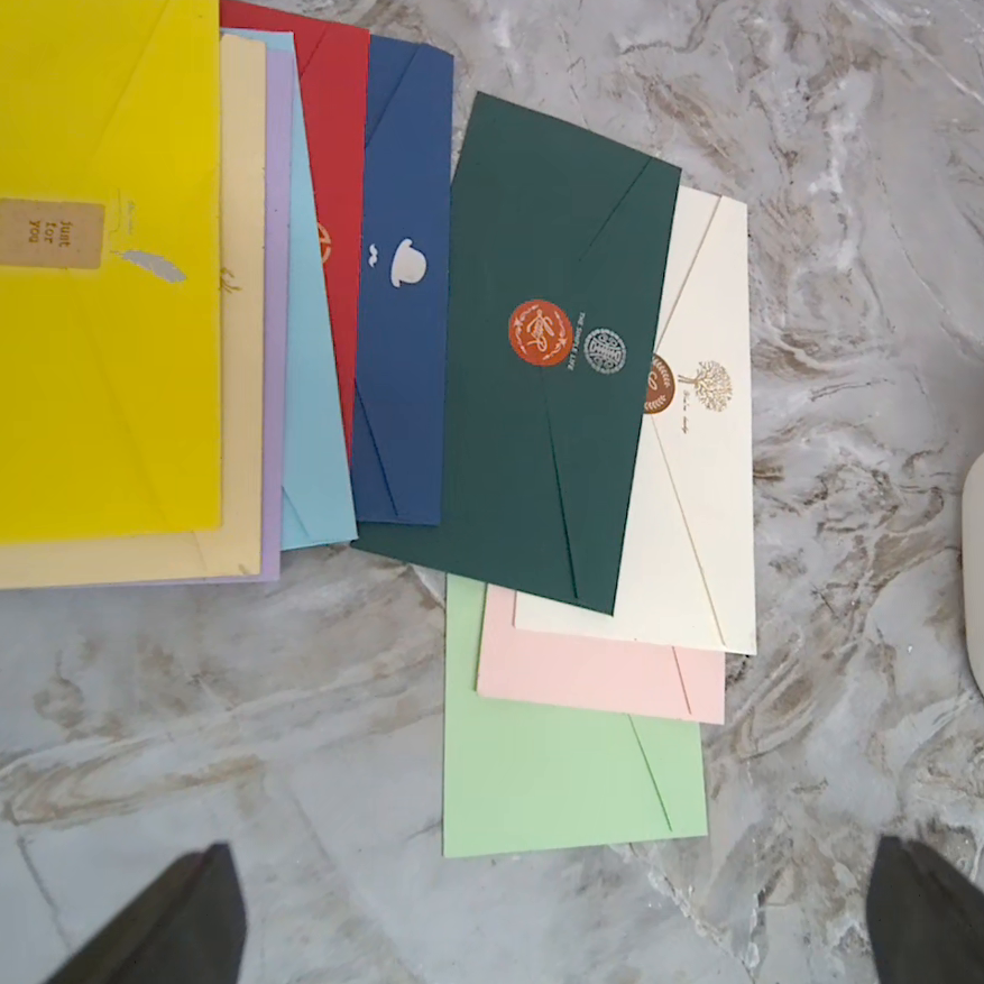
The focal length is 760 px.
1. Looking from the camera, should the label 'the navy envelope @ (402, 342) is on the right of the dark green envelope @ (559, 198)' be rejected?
yes
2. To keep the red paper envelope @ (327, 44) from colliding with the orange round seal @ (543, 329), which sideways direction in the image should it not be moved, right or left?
right
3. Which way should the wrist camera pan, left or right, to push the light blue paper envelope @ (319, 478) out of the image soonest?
right
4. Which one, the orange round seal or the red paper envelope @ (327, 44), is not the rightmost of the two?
the red paper envelope
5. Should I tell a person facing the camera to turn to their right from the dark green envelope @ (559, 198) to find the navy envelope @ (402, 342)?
yes
